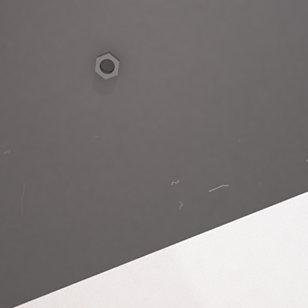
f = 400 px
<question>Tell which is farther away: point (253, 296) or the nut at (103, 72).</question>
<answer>Point (253, 296).</answer>
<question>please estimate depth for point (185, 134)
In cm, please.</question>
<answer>30.6 cm.</answer>
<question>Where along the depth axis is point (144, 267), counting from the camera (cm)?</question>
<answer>130.9 cm.</answer>
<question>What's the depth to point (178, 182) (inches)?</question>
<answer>12.7 in.</answer>
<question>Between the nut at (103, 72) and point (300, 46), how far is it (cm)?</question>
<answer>14.0 cm.</answer>
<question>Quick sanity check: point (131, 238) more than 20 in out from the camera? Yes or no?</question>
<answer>No.</answer>
